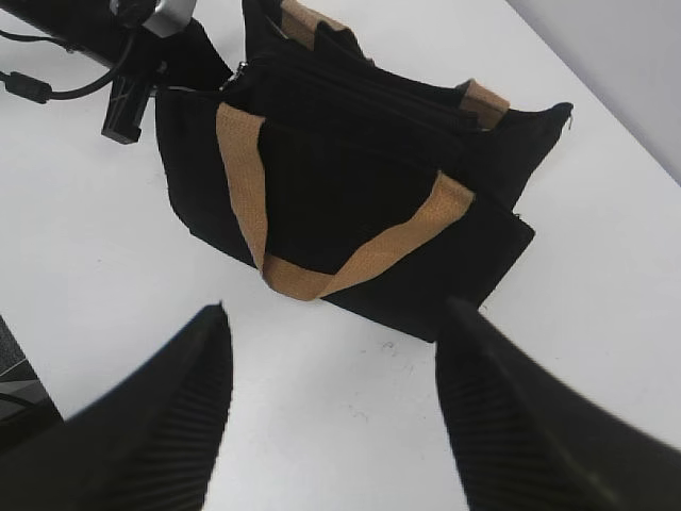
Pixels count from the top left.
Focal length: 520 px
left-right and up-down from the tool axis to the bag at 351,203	Right: 12 millimeters and down: 41 millimeters.
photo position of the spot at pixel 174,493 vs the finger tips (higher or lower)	Lower.
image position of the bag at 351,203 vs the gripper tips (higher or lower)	Higher.
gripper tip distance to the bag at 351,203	204 millimeters.
